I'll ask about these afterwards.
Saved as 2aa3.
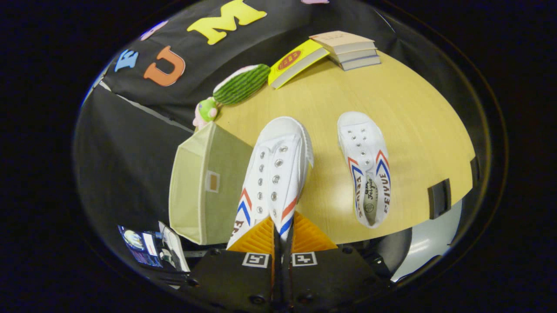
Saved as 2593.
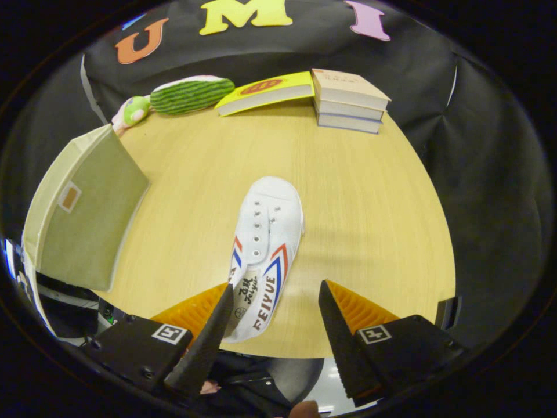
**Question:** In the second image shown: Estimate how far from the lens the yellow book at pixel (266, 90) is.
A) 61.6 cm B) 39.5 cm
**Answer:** B

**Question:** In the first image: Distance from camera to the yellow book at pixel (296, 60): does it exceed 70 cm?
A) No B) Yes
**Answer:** A

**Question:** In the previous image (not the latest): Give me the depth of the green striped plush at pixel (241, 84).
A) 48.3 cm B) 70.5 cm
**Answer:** A

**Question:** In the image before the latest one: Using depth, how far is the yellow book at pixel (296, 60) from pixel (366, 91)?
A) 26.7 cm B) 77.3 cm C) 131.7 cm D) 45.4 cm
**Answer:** A

